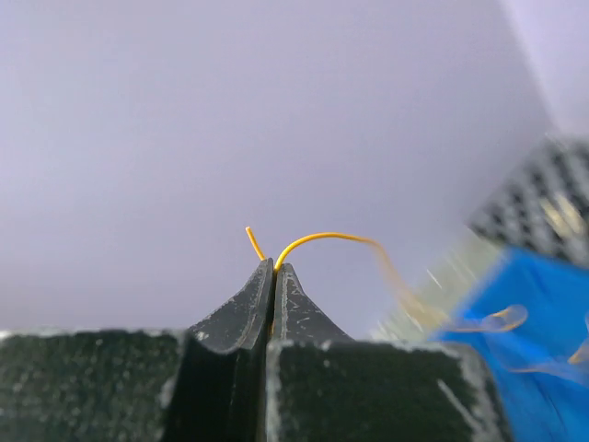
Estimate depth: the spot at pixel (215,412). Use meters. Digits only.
0.050
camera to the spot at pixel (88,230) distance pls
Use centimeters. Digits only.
64.5
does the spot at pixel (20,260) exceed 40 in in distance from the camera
No
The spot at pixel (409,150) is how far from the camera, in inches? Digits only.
31.9
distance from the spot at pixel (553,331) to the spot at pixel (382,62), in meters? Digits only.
0.597
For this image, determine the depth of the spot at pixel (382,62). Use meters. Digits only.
0.739
